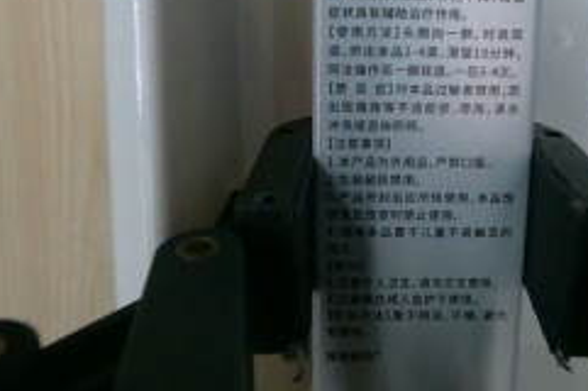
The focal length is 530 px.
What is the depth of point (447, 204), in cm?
8.5
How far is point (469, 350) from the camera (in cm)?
8.7
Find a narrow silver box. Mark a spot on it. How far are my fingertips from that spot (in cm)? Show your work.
Where the fingertips would meet: pixel (402, 150), depth ≈ 11.2 cm
Narrow silver box: pixel (418, 10), depth ≈ 8.2 cm
Ahead = object depth - fingertip depth = 8.2 - 11.2 = -3.0 cm
Right of the fingertips ≈ 0.0 cm
Down from the fingertips ≈ -2.3 cm
Straight-line distance = √(ahead² + right² + down²) = √((-3.0)² + 0.0² + (-2.3)²) = 3.8 cm
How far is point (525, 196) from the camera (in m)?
0.085
